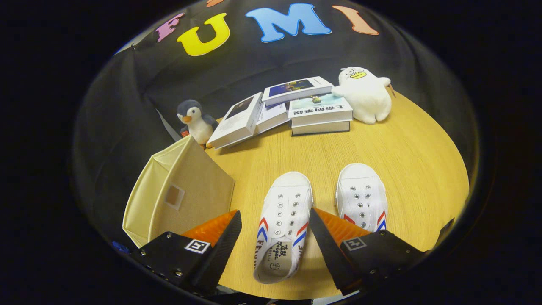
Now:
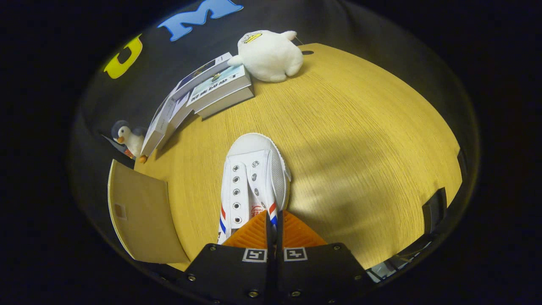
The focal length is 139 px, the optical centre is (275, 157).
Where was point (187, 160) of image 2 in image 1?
[272, 169]
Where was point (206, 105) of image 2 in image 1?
[307, 124]
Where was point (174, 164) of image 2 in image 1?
[249, 167]
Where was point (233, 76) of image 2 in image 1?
[340, 107]
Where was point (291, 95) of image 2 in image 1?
[381, 139]
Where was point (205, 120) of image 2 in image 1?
[295, 137]
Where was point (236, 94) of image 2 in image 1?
[338, 124]
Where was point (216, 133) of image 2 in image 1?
[312, 153]
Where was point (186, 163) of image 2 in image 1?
[270, 172]
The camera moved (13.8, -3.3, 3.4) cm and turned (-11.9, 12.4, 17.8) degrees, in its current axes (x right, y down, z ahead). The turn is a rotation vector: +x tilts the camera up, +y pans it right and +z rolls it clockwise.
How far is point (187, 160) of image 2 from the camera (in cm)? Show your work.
In image 1: (272, 169)
Lens distortion: too large to triangulate
Depth ~ 29.8 cm
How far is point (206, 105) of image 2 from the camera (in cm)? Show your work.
In image 1: (307, 124)
Lens distortion: too large to triangulate
Depth ~ 30.1 cm
